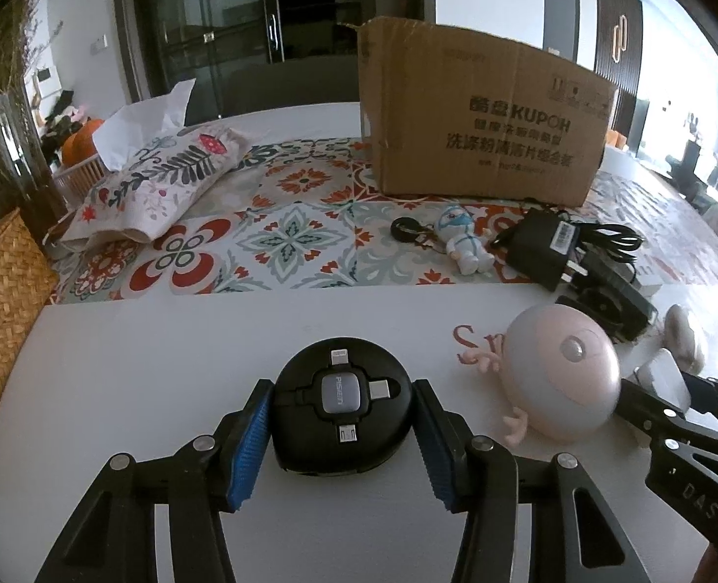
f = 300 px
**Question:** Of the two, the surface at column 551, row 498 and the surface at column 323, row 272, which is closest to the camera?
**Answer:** surface at column 551, row 498

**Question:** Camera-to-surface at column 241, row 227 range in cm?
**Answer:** 22.6

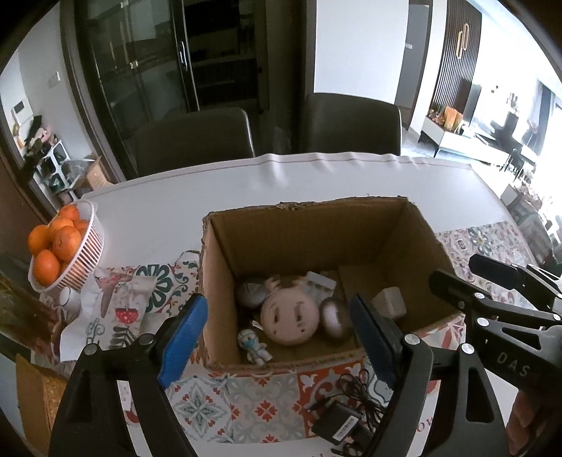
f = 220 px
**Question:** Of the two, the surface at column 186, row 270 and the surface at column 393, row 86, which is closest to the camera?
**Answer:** surface at column 186, row 270

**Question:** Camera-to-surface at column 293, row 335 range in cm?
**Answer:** 23.5

